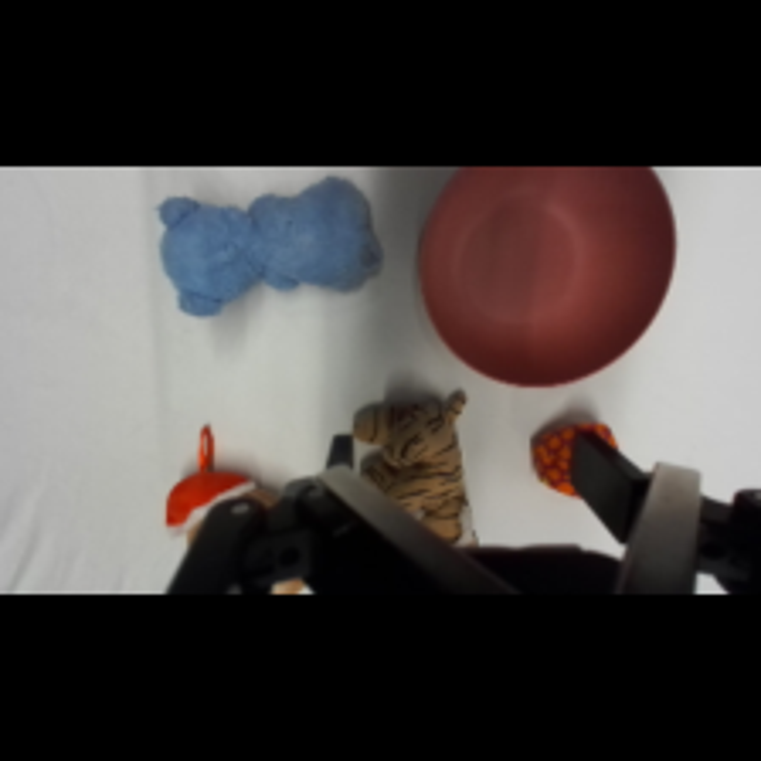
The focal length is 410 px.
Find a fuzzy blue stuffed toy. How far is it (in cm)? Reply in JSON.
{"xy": [324, 236], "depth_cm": 28.9}
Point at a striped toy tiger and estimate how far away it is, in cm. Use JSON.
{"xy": [419, 467], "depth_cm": 32.0}
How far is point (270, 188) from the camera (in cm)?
32.7
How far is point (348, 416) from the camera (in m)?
0.367
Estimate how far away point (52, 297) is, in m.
0.348
